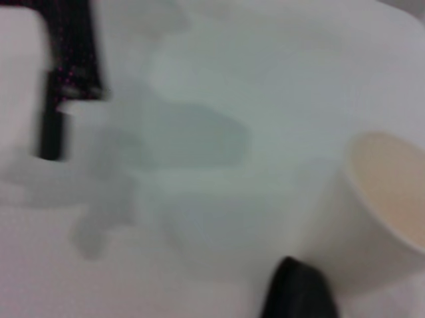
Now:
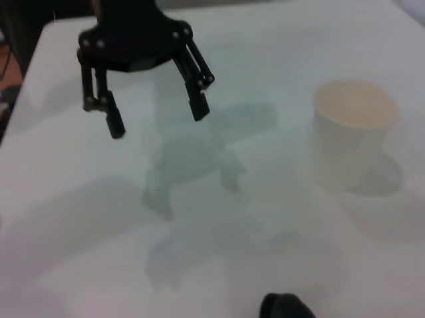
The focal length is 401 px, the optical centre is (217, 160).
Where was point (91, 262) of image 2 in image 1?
out of view
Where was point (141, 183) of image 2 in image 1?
[11, 191]
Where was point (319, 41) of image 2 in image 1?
[337, 51]
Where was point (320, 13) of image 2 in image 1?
[345, 14]
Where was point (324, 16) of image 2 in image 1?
[350, 20]
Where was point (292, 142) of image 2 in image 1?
[271, 191]
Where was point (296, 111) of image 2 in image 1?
[287, 141]
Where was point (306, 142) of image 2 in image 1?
[290, 197]
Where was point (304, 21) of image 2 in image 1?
[325, 17]
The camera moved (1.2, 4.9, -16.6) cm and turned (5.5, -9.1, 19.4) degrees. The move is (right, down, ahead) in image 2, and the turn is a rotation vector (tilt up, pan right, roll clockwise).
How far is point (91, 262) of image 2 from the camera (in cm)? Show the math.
Match in image 1: out of view, so can't triangulate
Depth ≈ 34.3 cm
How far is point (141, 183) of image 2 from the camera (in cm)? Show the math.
Match in image 1: (11, 191)
Lens distortion: small
Corrected for the turn = (11, 191) rotated by (-5.5, 9.1, -19.4) degrees = (109, 280)
Parallax in y = 280 - 183 = 97 px
Pixels from centre = 280 - 160 = 120 px
Depth = (focal length × move down - pixels from centre × move ahead) / parallax = (401 × 4.9 - 120 × (-16.6)) / 97 = (1964.9 - (-1992)) / 97 = 3956.9 / 97 = 40.8 cm
